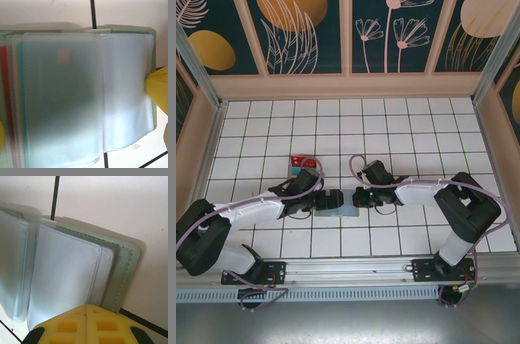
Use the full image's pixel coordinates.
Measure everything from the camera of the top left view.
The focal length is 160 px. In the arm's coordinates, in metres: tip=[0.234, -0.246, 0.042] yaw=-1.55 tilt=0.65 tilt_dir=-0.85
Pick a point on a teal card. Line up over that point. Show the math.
Teal card: pixel (59, 110)
Where the gripper would land: (67, 117)
Error right in the picture ≈ -0.006 m
Error up in the picture ≈ 0.005 m
Picture right, in the arm's axes = (cos(yaw), sin(yaw)) = (cos(-1.55), sin(-1.55)) = (0.021, -1.000)
Picture up, in the arm's axes = (-sin(yaw), cos(yaw)) = (1.000, 0.021)
Move = error right * picture right + error up * picture up = -0.006 * (0.021, -1.000) + 0.005 * (1.000, 0.021) = (0.005, 0.006) m
Goal = tip + move = (0.234, -0.246) + (0.005, 0.006) = (0.239, -0.240) m
Length of the move = sqrt(0.005^2 + 0.006^2) = 0.008 m
Lined up already (within 0.02 m)? 0.008 < 0.02, so yes
